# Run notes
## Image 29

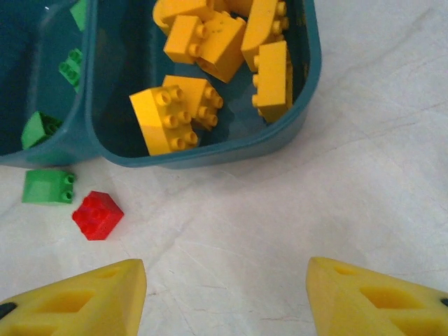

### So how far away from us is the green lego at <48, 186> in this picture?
The camera is separated from the green lego at <48, 186> by 26.0 cm.

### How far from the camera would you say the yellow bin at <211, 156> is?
The range from the camera to the yellow bin at <211, 156> is 17.0 cm.

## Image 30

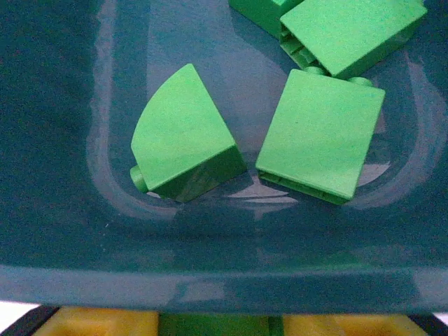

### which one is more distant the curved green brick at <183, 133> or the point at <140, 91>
Looking at the curved green brick at <183, 133> and the point at <140, 91>, the one further back is the point at <140, 91>.

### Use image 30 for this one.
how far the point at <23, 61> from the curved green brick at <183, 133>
A straight line from the point at <23, 61> to the curved green brick at <183, 133> would be 6.6 cm long.

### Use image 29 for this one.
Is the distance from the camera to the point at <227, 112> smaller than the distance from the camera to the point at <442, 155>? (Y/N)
N.

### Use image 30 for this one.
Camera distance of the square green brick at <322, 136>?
Relative to the camera, the square green brick at <322, 136> sits at a depth of 8.8 cm.

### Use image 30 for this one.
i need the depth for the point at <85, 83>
The point at <85, 83> appears at a camera distance of 12.1 cm.

